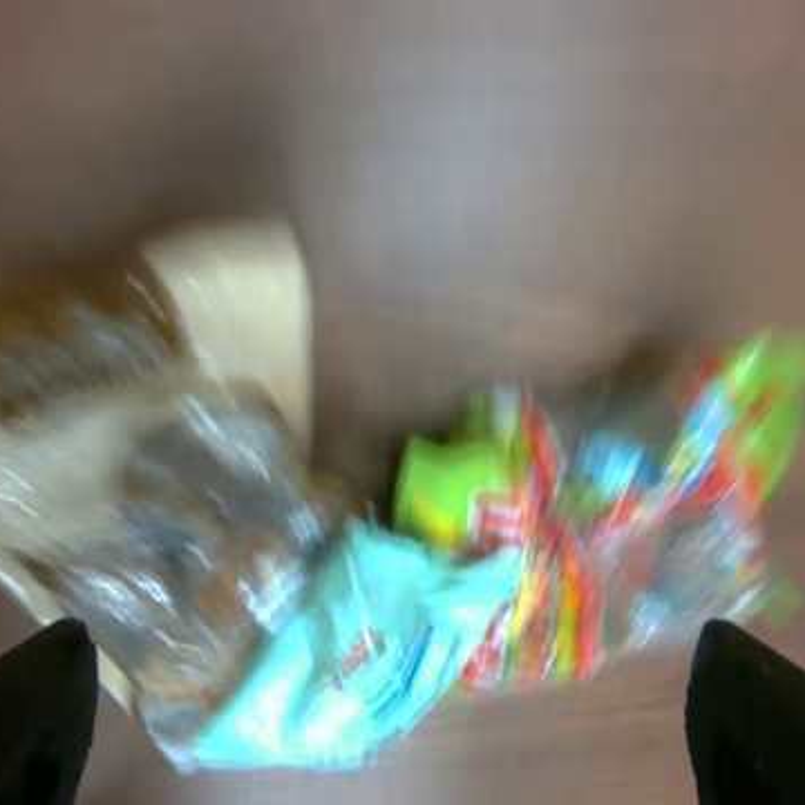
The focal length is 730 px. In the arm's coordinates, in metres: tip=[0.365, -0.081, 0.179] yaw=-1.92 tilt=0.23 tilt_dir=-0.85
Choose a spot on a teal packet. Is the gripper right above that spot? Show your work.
Teal packet: at (361, 663)
Spot straight below the gripper: (324, 370)
Offset right in the picture ≈ 0.010 m
Offset up in the picture ≈ -0.093 m
Picture right, in the arm's axes = (cos(yaw), sin(yaw)) = (cos(-1.92), sin(-1.92)) = (-0.342, -0.940)
Picture up, in the arm's axes = (-sin(yaw), cos(yaw)) = (0.940, -0.342)
Move = offset right * picture right + offset up * picture up = 0.010 * (-0.342, -0.940) + (-0.093) * (0.940, -0.342) = (-0.091, 0.022) m
New position = tip + move = (0.365, -0.081) + (-0.091, 0.022) = (0.274, -0.059) m
Length of the move = sqrt((-0.091)^2 + 0.022^2) = 0.094 m
Lined up (within 0.02 m)? 0.094 >= 0.02, so no
